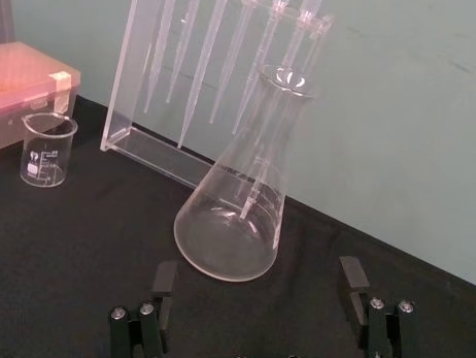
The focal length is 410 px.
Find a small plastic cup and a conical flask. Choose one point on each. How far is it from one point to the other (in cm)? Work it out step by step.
Small plastic cup: at (51, 131), depth: about 32.7 cm
Conical flask: at (227, 227), depth: about 32.6 cm
Gap across the image: about 16.2 cm
Depth gap = 32.7 - 32.6 = 0.1 cm
Total distance = sqrt(gap across the image^2 + depth gap^2) = sqrt(16.2^2 + 0.1^2) = 16.2 cm
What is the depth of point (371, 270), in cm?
36.5
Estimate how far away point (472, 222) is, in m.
0.63
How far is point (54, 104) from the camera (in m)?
0.38
